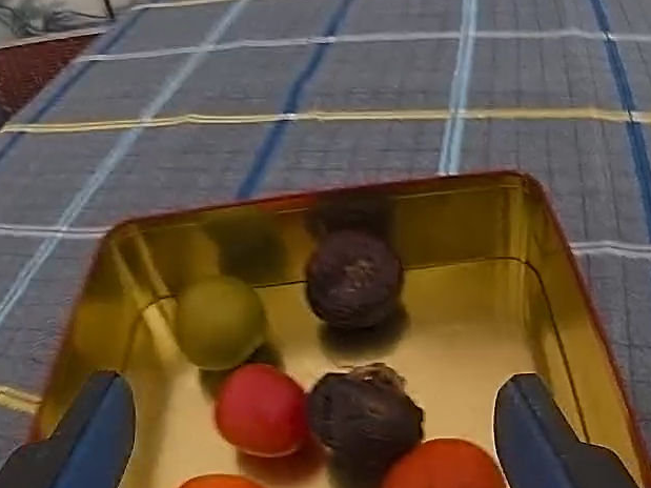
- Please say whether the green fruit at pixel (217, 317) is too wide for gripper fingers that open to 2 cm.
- yes
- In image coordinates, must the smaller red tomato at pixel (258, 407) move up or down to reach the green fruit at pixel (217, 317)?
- up
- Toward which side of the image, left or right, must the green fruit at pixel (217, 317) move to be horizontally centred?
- right
